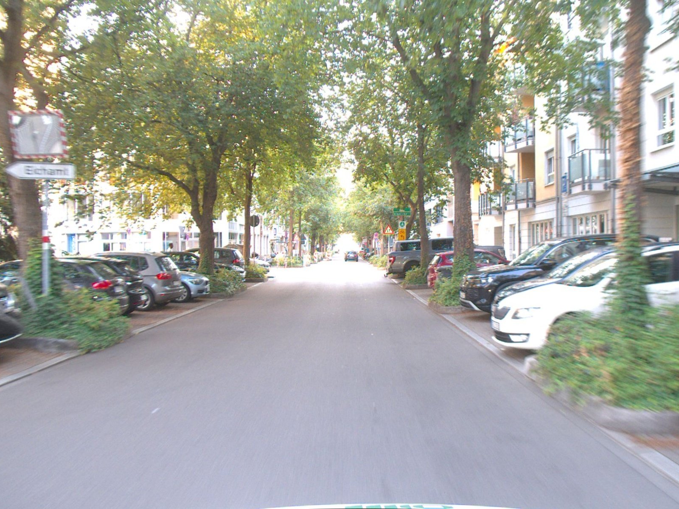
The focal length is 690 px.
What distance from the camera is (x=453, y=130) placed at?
17.9 meters

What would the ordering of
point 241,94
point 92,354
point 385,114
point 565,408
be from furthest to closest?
point 385,114, point 241,94, point 92,354, point 565,408

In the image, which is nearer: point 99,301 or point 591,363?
point 591,363

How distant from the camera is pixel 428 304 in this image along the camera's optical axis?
20.0m

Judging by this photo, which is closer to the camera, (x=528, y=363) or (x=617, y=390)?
(x=617, y=390)

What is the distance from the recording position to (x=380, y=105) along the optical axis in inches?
1174

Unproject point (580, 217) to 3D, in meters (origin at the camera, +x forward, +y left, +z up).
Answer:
(28.56, -10.18, 1.47)

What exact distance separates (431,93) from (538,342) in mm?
9691

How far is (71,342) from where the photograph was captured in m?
11.0

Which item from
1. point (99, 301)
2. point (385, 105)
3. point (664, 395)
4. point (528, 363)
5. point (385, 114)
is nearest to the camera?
point (664, 395)

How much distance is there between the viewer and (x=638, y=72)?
714 cm

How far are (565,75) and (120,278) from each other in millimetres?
9893

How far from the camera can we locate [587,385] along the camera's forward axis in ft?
22.2

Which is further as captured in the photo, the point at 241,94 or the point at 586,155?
the point at 586,155

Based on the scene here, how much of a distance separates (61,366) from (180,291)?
28.9 feet

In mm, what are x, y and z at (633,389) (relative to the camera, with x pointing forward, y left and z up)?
(6071, -2642, -1153)

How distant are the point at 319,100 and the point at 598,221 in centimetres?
1113

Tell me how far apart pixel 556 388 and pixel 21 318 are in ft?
24.0

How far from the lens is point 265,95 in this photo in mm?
19997

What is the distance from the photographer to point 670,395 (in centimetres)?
586

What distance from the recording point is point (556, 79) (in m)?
9.88

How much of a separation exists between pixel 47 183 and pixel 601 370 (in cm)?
895

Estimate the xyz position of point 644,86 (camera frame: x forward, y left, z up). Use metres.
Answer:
(6.71, -3.03, 1.60)
